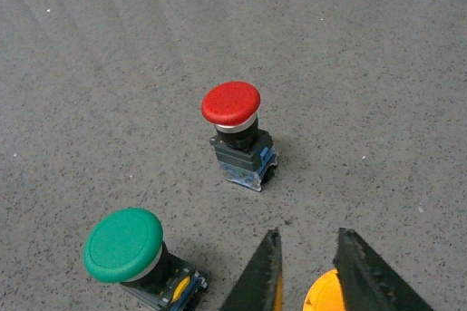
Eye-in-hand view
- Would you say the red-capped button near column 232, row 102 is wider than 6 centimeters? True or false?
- False
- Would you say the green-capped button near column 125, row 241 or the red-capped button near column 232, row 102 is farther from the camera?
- The red-capped button
